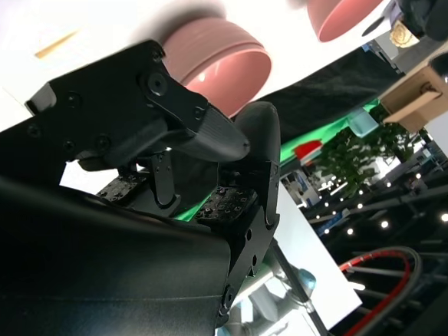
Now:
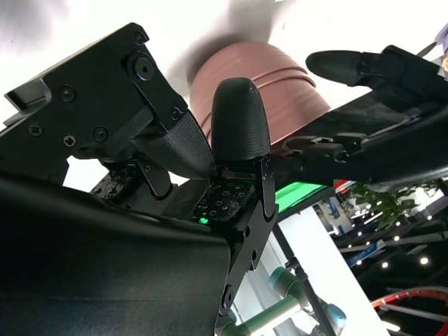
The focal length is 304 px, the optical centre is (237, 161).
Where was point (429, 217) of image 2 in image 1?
[388, 184]
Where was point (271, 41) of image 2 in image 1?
[228, 17]
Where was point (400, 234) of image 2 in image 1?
[362, 202]
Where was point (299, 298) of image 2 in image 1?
[271, 266]
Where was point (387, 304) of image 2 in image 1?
[353, 266]
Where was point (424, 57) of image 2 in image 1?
[374, 30]
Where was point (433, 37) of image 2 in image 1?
[381, 12]
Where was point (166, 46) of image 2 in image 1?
[129, 24]
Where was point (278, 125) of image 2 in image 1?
[239, 96]
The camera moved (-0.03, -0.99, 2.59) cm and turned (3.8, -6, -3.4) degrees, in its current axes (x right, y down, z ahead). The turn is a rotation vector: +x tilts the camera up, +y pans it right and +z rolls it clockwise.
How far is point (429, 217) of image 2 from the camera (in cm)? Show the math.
In image 1: (388, 184)
Lens distortion: small
Without the rotation = (388, 184) rotated by (-3.8, 6, 3.4) degrees = (429, 217)
Disparity in x = 429 − 429 = 0 px, too small to triangulate
Estimated depth ≈ 512.3 cm
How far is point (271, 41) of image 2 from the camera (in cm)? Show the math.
In image 1: (228, 17)
Lens distortion: small
Without the rotation = (228, 17) rotated by (-3.8, 6, 3.4) degrees = (267, 41)
Disparity in x = 267 − 271 = -4 px, too small to triangulate
Estimated depth ≈ 31.3 cm
